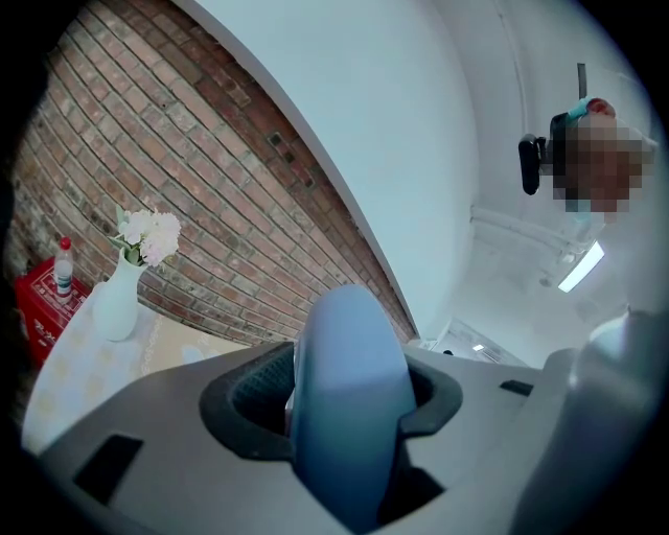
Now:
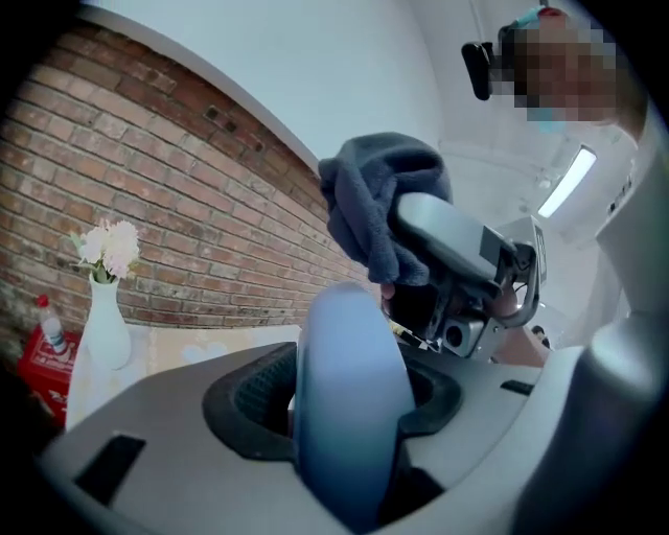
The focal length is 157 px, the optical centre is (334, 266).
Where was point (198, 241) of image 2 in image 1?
[230, 251]
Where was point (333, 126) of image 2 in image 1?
[380, 181]
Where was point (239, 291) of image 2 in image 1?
[252, 307]
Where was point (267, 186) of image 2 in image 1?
[307, 220]
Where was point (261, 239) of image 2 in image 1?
[288, 266]
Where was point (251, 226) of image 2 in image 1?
[283, 251]
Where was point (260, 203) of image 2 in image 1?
[297, 233]
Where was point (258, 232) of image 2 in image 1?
[287, 259]
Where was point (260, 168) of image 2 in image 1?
[306, 202]
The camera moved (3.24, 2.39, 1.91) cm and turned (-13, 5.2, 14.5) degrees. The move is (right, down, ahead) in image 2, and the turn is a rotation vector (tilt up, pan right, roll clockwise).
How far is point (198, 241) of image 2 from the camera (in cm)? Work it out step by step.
Match in image 1: (230, 251)
Lens distortion: too large to triangulate
Depth by eye ≈ 45.5 cm
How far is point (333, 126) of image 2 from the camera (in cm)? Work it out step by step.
Match in image 1: (380, 181)
Lens distortion: too large to triangulate
Depth by eye ≈ 48.9 cm
